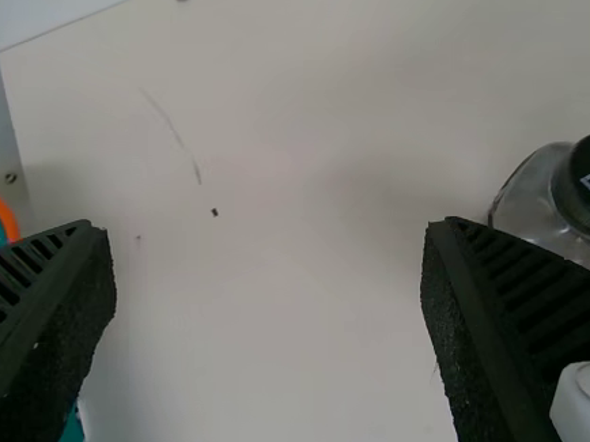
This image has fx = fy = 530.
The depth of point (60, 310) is 9 cm.
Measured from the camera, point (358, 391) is 34 cm away.
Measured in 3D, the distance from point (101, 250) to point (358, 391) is 26 cm.
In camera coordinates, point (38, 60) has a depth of 45 cm.
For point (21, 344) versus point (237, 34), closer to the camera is point (21, 344).
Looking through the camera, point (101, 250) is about 12 cm away.
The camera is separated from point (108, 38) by 45 cm.
